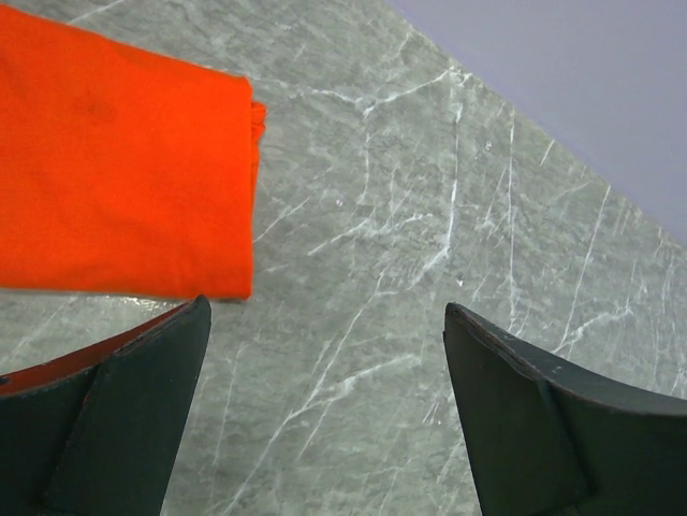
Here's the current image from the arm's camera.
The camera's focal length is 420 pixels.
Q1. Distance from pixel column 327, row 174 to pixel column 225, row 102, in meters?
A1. 0.12 m

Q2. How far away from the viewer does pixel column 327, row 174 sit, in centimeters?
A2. 43 cm

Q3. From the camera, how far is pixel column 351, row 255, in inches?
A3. 17 in

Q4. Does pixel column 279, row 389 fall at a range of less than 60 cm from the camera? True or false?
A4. true

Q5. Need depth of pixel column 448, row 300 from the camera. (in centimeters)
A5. 48 cm

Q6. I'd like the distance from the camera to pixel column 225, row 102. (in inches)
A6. 14 in

